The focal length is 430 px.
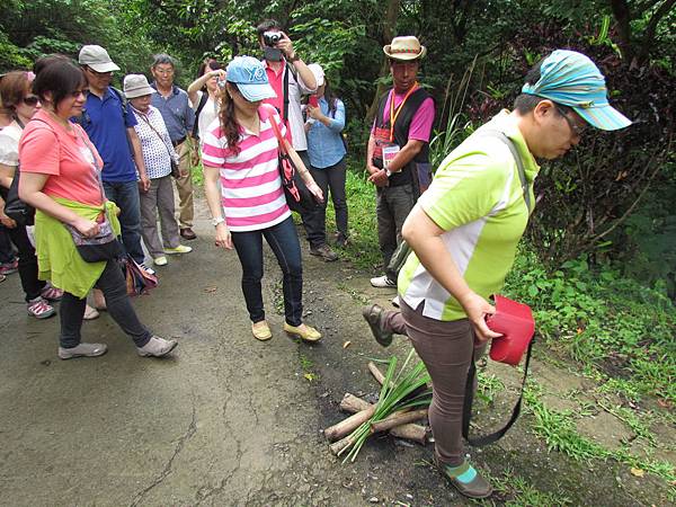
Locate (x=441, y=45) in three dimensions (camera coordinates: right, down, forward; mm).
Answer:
(1732, -3493, 7281)

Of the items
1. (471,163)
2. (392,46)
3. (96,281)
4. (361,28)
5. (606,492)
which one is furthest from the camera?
(361,28)

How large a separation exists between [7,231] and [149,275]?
1717 mm

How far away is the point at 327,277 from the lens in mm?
4109

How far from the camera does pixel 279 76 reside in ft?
12.3

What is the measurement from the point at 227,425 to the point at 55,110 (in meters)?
1.94

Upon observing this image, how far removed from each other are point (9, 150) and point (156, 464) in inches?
95.1

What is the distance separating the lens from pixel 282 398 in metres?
2.58

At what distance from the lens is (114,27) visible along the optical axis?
40.6 ft

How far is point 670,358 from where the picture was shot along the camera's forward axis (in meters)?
2.93

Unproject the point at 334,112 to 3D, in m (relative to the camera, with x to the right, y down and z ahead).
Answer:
(-0.04, -1.40, 4.30)

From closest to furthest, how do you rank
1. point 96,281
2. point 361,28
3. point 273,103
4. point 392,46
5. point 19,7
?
point 96,281
point 392,46
point 273,103
point 361,28
point 19,7

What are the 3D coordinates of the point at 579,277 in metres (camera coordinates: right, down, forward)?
(1.99, 0.20, 3.56)

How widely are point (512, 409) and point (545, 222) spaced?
6.09 feet

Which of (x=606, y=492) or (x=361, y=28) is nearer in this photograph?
(x=606, y=492)

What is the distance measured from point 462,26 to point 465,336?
6.98 m

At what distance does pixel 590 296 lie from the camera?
3.40 meters

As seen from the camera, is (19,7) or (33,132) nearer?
(33,132)

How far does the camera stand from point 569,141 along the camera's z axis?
145 centimetres

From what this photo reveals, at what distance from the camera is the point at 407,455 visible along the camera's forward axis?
2.21 meters

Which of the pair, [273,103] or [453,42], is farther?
[453,42]

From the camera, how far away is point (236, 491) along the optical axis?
6.56 feet

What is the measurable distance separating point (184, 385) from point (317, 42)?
5.30 metres
